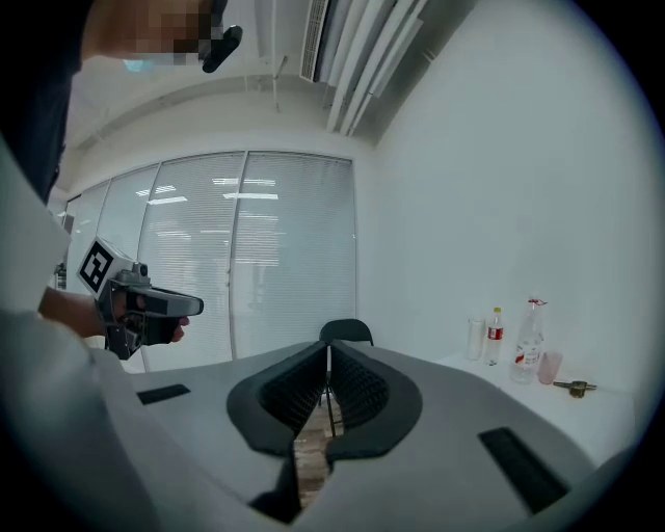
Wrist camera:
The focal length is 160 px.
Question: So how far away from us is the point at (360,189) in this picture? Round it. Tell me briefly.
Answer: Somewhere near 5 feet.

Question: What's the depth to the point at (225,328)? Round it. Tell me briefly.
Answer: Its depth is about 4 feet.

Question: Report the depth value at the point at (376,135). Round it. Tell me briefly.
Answer: Somewhere near 5 feet.

Question: depth of the point at (396,159)
Round it. Tell me briefly.
Answer: 4 feet from the camera.

